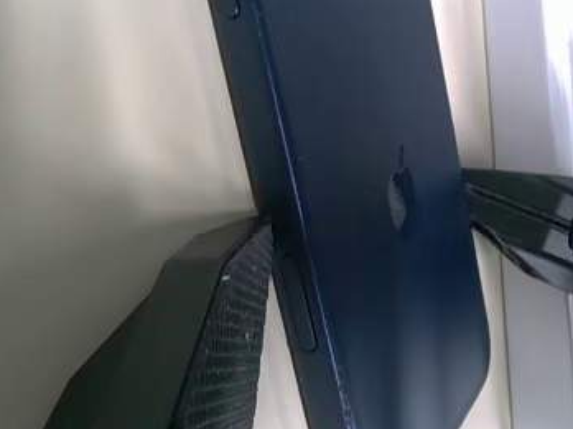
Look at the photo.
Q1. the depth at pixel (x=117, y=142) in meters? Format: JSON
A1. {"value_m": 0.086}

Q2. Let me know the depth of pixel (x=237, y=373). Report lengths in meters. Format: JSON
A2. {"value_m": 0.086}

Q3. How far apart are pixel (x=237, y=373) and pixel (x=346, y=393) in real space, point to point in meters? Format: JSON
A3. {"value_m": 0.028}

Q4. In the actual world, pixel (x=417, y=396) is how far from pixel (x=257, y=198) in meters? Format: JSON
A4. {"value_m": 0.056}

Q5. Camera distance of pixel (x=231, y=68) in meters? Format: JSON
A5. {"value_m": 0.100}

